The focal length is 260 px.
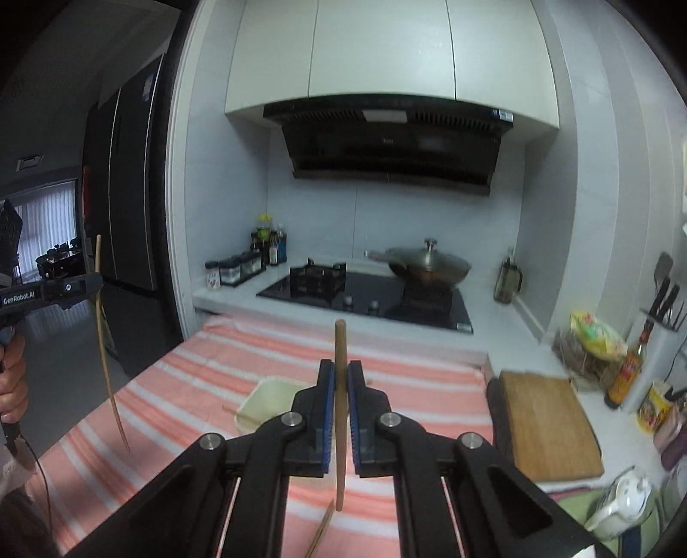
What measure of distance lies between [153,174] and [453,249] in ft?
4.196

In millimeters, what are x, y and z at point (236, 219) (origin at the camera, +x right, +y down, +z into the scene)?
(-458, -348, 1086)

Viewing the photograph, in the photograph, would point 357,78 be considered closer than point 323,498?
No

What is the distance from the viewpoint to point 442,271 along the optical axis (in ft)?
2.572

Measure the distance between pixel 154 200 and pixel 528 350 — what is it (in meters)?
1.331

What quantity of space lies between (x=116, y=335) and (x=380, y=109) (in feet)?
6.131

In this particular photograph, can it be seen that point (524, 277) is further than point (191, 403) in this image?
Yes

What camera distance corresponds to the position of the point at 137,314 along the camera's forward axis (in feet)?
3.321

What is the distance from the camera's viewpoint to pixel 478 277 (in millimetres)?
1125

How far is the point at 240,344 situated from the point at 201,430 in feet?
1.068

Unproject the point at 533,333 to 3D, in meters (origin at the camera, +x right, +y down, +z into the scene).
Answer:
(0.668, 0.125, 0.722)

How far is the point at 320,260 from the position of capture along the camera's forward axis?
1.306 meters

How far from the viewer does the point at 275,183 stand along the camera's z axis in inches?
49.46

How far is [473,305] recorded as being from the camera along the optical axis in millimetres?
940

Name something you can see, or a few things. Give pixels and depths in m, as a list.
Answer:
- beige container [270,399]: 0.434 m
- striped cloth [408,356]: 0.697 m

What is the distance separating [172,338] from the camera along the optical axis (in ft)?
3.095

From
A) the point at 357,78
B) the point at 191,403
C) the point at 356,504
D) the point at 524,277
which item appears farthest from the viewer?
the point at 524,277

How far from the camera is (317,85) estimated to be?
0.694 meters
